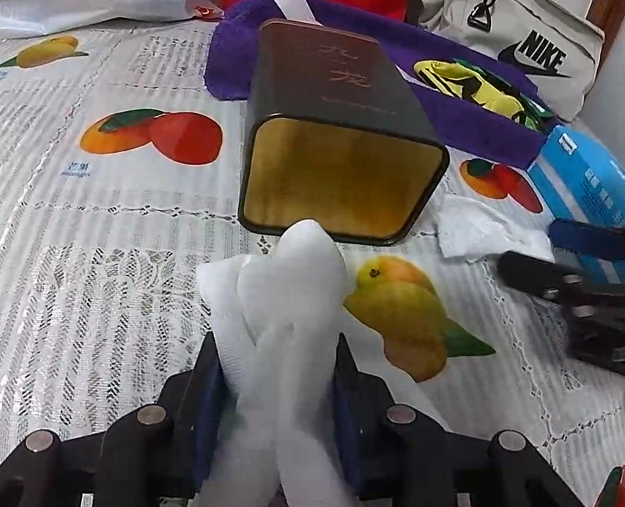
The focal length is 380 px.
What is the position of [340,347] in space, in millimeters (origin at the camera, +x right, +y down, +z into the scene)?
(8, 28, 108)

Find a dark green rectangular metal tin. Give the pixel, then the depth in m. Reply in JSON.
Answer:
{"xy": [341, 148], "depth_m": 0.136}

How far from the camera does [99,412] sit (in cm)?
10.0

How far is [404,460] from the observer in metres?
0.065

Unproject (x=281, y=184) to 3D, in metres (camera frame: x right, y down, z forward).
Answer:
(-0.012, -0.027, 0.148)

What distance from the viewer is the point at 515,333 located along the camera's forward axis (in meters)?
0.169

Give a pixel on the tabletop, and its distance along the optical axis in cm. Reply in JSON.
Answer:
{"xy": [5, 252], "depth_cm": 12.3}

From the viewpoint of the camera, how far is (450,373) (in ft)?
0.479

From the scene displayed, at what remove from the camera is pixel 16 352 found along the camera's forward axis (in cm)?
10.1

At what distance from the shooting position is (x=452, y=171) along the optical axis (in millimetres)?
248

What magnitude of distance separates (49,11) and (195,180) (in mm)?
282

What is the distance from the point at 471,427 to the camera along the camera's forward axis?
131 mm

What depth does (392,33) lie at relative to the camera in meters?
0.381

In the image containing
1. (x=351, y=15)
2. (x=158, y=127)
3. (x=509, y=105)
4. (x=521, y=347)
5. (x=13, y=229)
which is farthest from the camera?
(x=351, y=15)

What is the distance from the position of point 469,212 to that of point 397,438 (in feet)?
0.499

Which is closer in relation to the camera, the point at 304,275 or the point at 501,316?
the point at 304,275

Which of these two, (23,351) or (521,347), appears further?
(521,347)

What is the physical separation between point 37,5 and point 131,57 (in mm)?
140

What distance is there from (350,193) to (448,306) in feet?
0.234

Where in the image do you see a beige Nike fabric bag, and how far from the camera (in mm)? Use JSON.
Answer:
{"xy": [512, 26], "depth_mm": 374}
